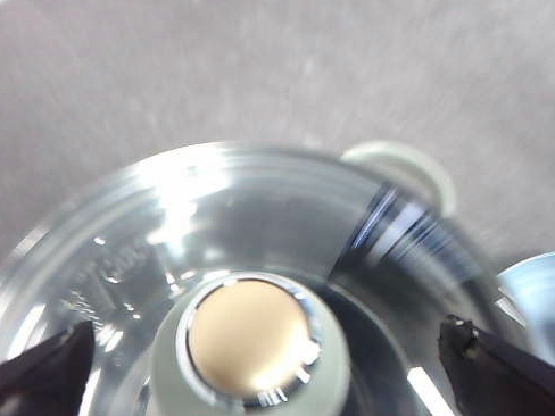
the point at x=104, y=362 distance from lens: 28 centimeters
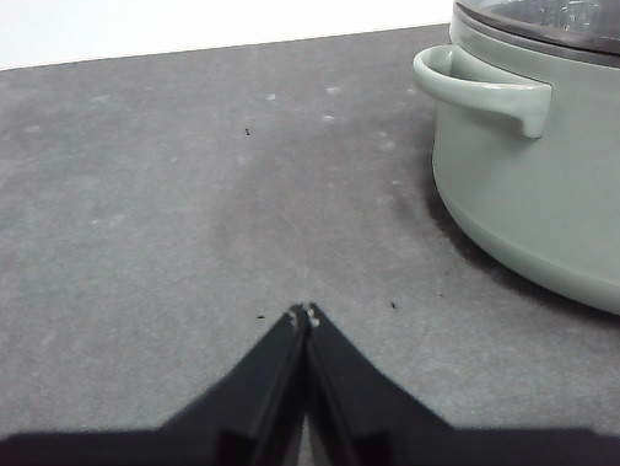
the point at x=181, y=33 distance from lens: 72 centimeters
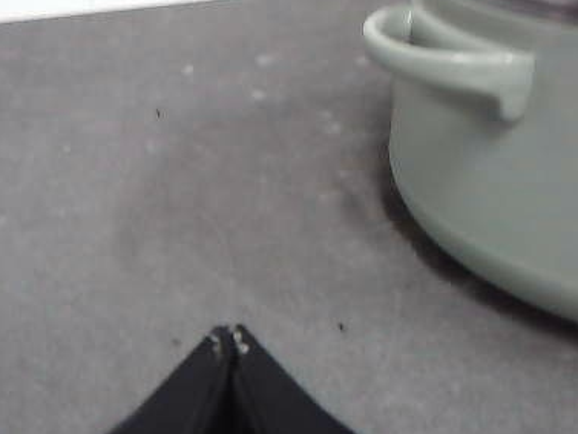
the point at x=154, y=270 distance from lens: 35 centimeters
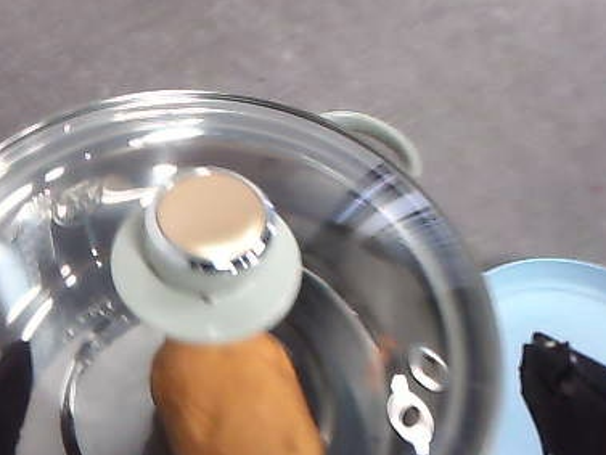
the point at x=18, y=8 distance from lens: 60 centimeters
